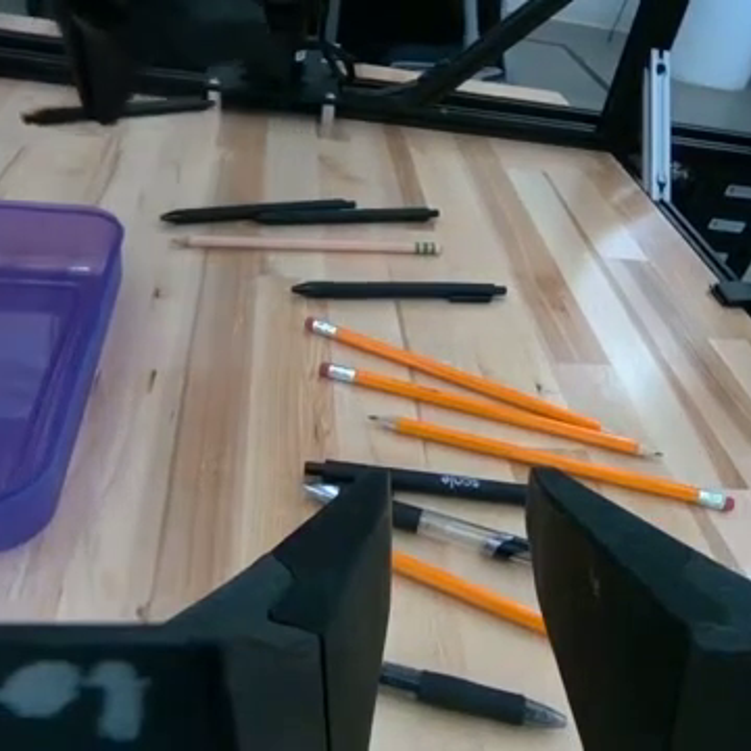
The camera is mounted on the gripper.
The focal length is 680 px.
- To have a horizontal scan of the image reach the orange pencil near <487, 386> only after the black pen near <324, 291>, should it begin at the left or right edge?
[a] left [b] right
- a
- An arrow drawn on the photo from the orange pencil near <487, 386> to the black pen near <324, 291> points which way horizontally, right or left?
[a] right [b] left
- b
